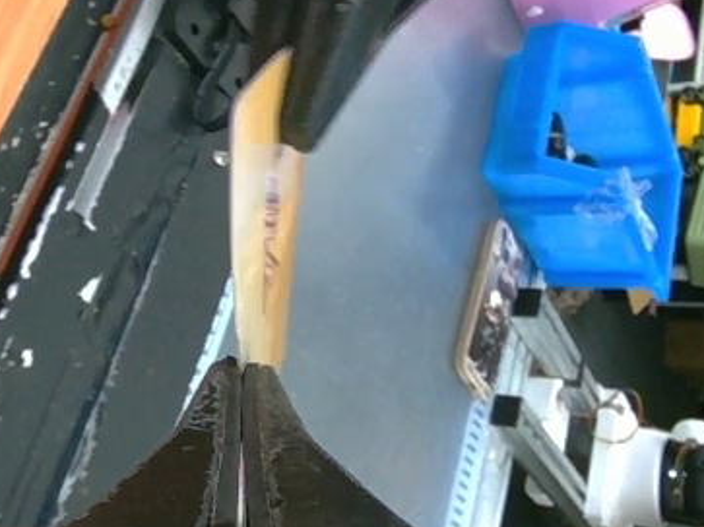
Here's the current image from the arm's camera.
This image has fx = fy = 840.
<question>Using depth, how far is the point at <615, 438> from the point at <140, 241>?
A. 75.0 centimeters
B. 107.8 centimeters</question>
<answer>A</answer>
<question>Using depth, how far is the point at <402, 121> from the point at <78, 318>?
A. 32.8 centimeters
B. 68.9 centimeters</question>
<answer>A</answer>
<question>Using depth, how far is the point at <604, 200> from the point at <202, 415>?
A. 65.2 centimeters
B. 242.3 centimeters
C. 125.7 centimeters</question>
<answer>A</answer>
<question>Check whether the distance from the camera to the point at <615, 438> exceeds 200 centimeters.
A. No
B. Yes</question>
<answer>A</answer>
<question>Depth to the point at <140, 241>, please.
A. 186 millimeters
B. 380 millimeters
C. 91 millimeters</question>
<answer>B</answer>
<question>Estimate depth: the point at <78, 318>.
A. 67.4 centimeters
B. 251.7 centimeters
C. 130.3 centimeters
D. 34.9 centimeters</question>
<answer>D</answer>
